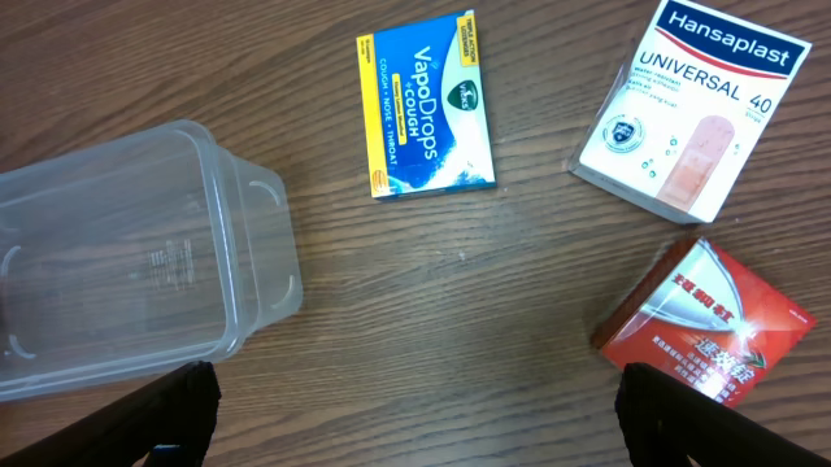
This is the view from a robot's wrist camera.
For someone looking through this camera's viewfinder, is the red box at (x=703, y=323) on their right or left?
Right

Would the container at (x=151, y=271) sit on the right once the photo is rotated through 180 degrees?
Yes

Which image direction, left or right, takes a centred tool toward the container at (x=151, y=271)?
Left

